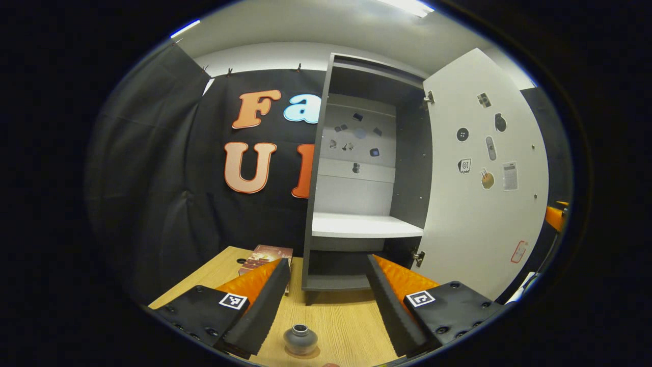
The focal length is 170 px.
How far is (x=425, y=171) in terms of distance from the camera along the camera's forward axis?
456 millimetres

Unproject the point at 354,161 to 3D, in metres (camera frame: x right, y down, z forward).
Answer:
(0.128, -0.121, 0.665)

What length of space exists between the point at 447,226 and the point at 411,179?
267 millimetres

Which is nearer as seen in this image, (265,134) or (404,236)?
(404,236)

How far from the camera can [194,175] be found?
76.4 cm

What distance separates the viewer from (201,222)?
2.528 feet

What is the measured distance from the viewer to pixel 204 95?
0.751m

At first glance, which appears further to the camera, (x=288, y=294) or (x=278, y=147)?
(x=278, y=147)

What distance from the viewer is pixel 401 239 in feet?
1.730

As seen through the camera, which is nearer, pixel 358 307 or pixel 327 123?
pixel 358 307

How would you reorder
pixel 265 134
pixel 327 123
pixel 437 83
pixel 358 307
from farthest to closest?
1. pixel 265 134
2. pixel 327 123
3. pixel 358 307
4. pixel 437 83

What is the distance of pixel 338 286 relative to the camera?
39.7 cm

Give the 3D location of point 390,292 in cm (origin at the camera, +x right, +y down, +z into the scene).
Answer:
(4.5, 8.0, 8.0)

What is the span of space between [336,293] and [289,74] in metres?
1.371

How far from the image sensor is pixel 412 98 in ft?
1.668

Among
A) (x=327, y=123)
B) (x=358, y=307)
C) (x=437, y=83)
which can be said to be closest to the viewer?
(x=437, y=83)

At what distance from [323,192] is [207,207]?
725mm

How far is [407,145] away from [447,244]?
457 millimetres

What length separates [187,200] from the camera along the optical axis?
724 mm

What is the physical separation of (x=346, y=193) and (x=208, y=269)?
739 millimetres

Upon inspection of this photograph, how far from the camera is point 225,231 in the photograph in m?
0.813

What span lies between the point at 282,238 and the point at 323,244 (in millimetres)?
286

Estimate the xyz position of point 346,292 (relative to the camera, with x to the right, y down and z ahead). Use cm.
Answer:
(8.7, 46.3, 50.2)
